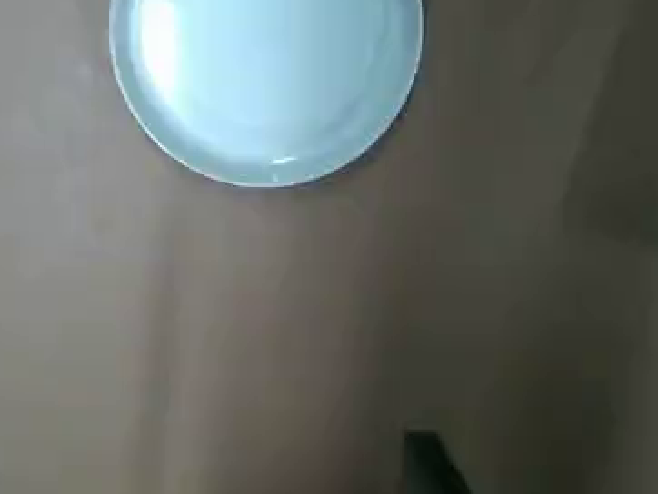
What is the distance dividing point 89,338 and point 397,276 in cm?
22.7

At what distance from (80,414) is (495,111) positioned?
0.375 m

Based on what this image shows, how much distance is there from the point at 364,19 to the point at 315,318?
0.213 meters

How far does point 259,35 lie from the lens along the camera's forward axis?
422mm

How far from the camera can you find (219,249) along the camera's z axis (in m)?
0.485

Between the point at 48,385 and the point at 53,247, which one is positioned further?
the point at 48,385

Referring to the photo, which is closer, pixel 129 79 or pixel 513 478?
pixel 129 79

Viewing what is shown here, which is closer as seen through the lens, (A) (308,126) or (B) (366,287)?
(A) (308,126)

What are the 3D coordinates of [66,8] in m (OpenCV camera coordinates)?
(-0.159, -0.145, 0.405)

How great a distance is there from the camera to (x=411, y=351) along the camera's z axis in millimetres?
538

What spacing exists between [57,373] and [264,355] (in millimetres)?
157

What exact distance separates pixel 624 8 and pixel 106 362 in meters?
0.421

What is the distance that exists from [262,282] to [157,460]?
0.182 m

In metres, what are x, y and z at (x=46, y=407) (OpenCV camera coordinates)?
(-0.218, 0.125, 0.527)

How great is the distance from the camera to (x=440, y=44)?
0.442 m

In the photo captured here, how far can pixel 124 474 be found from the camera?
0.563 m

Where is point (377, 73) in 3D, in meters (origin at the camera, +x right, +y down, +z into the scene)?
(0.029, -0.107, 0.437)

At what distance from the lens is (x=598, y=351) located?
1.822 ft

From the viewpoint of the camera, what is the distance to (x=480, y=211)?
495mm

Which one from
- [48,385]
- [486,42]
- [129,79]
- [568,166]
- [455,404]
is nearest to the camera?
[129,79]

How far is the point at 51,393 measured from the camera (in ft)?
1.713

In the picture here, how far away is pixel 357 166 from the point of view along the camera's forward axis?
47.0 centimetres

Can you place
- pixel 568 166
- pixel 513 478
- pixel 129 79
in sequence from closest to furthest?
pixel 129 79 < pixel 568 166 < pixel 513 478
